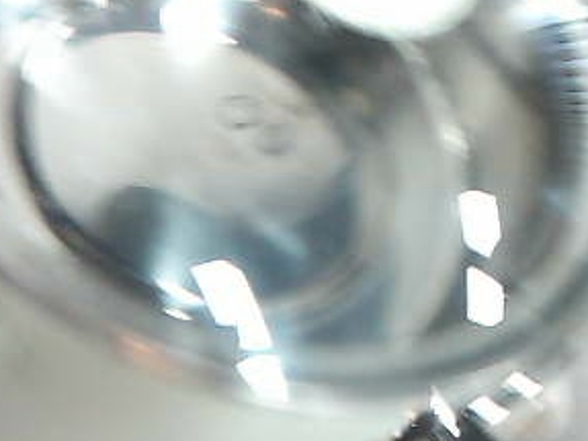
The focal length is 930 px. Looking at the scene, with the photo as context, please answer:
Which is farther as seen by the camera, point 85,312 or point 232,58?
point 232,58

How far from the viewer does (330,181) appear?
0.386 metres

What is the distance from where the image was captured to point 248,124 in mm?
385

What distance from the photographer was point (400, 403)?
0.713 feet

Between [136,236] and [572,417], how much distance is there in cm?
20.3

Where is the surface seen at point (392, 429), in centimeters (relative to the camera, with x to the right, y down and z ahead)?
(2.4, 5.2, 22.8)

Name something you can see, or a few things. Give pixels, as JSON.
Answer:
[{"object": "glass lid", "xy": [265, 111]}]

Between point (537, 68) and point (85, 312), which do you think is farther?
point (537, 68)

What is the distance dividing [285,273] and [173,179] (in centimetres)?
5.4

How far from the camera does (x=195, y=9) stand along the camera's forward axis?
15.03 inches

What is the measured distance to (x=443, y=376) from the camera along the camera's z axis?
0.224 m

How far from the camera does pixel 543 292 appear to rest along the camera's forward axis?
255 millimetres

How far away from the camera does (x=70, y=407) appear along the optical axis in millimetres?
236

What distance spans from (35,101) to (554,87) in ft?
0.584

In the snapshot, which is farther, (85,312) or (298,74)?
(298,74)

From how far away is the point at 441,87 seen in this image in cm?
36.6

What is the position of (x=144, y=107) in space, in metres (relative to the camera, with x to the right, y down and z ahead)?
(-0.056, -0.042, 0.369)
